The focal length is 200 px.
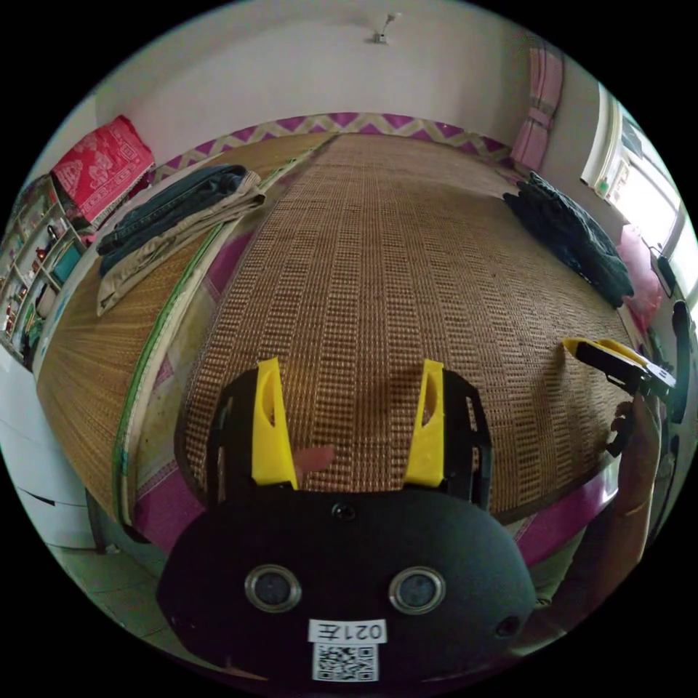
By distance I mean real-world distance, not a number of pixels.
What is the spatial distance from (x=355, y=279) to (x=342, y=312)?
5.6cm

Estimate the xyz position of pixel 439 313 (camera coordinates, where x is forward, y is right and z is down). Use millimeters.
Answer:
(237, 105, -51)

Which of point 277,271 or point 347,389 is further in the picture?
point 277,271

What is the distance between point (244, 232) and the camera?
332 mm

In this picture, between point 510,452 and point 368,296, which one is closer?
point 510,452

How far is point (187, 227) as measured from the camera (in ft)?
0.914

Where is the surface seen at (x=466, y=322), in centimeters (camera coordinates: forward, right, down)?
(23.2, 13.9, -4.0)

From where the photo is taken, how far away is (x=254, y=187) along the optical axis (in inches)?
12.94

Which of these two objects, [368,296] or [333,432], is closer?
[333,432]

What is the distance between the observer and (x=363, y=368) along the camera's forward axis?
203 mm

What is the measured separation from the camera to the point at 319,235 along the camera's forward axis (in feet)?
0.982

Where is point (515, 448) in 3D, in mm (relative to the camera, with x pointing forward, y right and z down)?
(164, 170, 98)

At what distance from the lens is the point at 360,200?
365 mm

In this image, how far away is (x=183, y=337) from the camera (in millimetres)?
231

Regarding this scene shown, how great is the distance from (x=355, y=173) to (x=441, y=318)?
539 millimetres

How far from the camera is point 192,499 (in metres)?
0.134

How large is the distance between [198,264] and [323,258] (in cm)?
22.2

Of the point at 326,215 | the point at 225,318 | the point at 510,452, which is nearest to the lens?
the point at 510,452

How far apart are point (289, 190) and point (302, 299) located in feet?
1.223

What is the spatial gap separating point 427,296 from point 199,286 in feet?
1.154

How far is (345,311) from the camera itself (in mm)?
233

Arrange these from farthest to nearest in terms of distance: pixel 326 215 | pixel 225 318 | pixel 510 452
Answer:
1. pixel 326 215
2. pixel 225 318
3. pixel 510 452

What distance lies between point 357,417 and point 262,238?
32.0 centimetres
